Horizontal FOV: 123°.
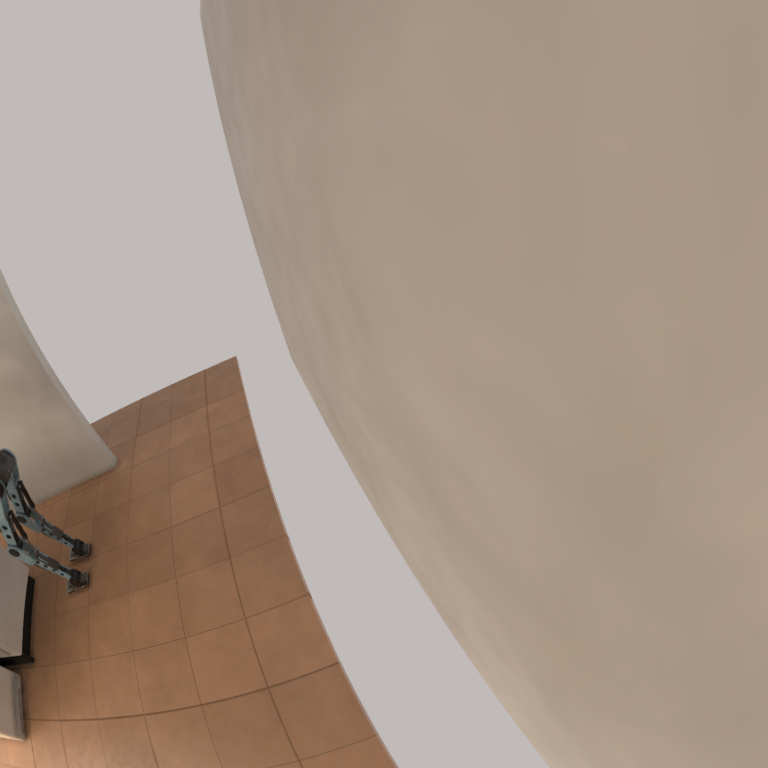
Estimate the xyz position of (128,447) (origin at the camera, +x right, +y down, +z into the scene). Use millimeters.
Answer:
(-1865, 464, 2112)

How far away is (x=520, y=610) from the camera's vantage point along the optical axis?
39.7cm

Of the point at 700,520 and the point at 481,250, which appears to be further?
the point at 481,250

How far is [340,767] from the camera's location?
68.6 centimetres

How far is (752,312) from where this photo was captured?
7.9 cm

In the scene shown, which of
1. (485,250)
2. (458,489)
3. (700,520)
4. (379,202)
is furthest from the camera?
(458,489)

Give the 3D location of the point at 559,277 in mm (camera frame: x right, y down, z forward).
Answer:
(95, -58, 172)

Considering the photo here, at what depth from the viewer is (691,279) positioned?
101mm

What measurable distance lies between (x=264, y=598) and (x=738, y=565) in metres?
1.560

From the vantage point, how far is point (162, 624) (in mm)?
1133

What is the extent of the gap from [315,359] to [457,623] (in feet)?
3.315

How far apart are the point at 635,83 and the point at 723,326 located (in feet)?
0.335

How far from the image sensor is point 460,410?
35.5 cm

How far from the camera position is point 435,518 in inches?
24.24

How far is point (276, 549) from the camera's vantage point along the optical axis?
1436 mm

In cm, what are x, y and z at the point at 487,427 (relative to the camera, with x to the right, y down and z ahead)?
(9.5, 4.0, 31.6)

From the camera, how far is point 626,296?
0.136m

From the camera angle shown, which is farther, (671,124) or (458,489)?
(458,489)

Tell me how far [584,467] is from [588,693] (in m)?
0.365

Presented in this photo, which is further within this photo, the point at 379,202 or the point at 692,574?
the point at 379,202

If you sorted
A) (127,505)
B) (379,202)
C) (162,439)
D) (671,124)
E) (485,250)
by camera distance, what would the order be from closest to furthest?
(671,124), (485,250), (379,202), (127,505), (162,439)

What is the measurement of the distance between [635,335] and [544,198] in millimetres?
83

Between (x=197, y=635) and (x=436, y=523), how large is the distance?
129.7 cm
